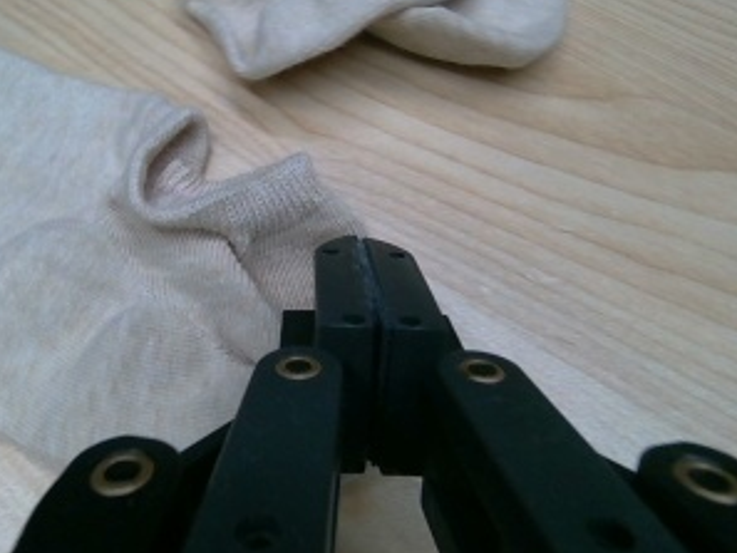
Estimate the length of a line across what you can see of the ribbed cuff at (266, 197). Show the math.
Actual size ≈ 4.5 cm
Opposite edges: (132, 157), (353, 223)
Size in pixels = √((353 - 132)² + (223 - 157)²) = 231 px
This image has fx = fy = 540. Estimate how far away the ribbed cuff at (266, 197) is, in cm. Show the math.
Distance = focal length · actual size / size in pixels = 540 · 4.5 / 231 = 10.5 cm
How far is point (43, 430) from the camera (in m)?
0.09
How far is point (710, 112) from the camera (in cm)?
14.3
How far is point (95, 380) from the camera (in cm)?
8.8
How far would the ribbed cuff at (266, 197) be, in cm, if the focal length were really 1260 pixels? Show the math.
Distance = focal length · actual size / size in pixels = 1260 · 4.5 / 231 = 24.5 cm
